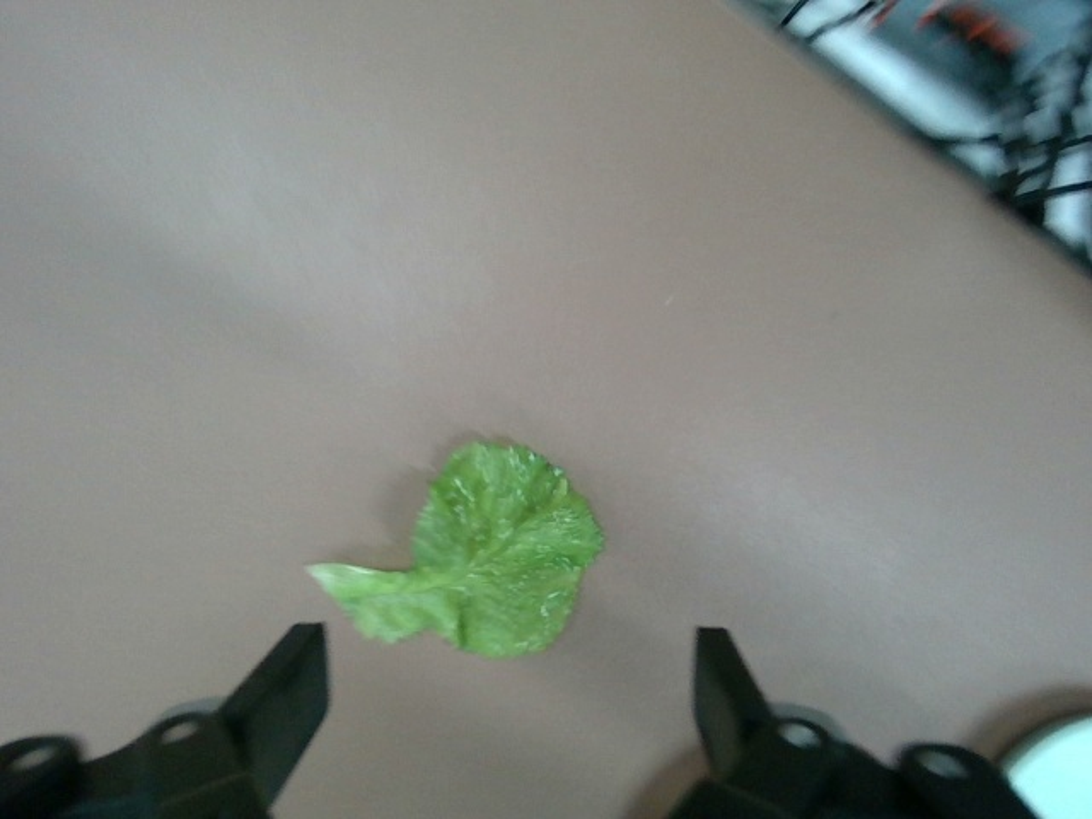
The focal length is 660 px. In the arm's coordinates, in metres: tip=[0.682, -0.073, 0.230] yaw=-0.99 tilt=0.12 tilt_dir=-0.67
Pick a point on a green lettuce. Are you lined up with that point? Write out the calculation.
Green lettuce: at (505, 536)
Spot straight below the gripper: (492, 504)
Offset right in the image ~ 0.007 m
Offset up in the image ~ -0.020 m
Image right, in the arm's axes = (cos(yaw), sin(yaw)) = (cos(-0.99), sin(-0.99)) = (0.549, -0.836)
Image up, in the arm's axes = (-sin(yaw), cos(yaw)) = (0.836, 0.549)
Move = offset right * image right + offset up * image up = 0.007 * (0.549, -0.836) + (-0.020) * (0.836, 0.549) = (-0.013, -0.017) m
Goal = tip + move = (0.682, -0.073) + (-0.013, -0.017) = (0.669, -0.090) m
Length of the move = sqrt((-0.013)**2 + (-0.017)**2) = 0.021 m
Lined up (within 0.02 m)? 0.021 >= 0.02, so no
